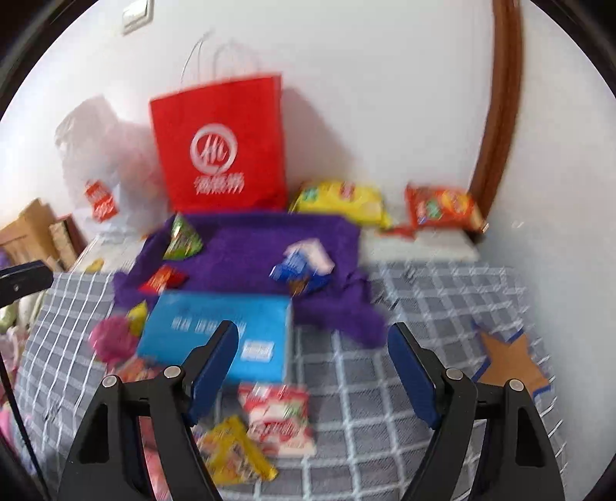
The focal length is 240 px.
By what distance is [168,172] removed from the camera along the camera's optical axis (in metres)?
0.360

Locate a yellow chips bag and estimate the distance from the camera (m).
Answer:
[342, 200], 0.434 m

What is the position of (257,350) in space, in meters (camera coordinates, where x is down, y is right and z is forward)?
(0.075, -0.048, 0.192)

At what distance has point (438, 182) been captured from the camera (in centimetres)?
49.1

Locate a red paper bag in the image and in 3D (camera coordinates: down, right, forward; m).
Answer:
(223, 150), at (-0.183, -0.146, 0.340)

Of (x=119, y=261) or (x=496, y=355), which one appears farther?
(x=119, y=261)

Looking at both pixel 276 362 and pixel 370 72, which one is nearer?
pixel 276 362

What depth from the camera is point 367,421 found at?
0.630ft

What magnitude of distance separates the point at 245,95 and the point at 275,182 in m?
0.156

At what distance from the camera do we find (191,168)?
35.8 centimetres

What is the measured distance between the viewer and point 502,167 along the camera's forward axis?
388 mm

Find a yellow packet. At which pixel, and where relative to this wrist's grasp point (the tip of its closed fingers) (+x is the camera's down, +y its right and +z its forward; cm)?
(235, 454), offset (12.5, -6.7, 1.5)

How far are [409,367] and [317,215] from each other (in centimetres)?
34.7

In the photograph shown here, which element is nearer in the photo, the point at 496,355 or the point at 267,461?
the point at 267,461

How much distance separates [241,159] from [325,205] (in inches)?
6.68

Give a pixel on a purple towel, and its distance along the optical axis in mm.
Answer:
[250,246], 383 mm

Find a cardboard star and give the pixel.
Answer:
[512,362]

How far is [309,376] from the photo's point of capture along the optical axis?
0.756 feet

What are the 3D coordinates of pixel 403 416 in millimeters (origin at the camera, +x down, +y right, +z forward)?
(155, 92, 192)

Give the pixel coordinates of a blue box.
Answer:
(212, 325)

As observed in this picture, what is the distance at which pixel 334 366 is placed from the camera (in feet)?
0.782

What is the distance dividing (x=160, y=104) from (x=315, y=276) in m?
0.381

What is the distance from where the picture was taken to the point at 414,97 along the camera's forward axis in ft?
1.192
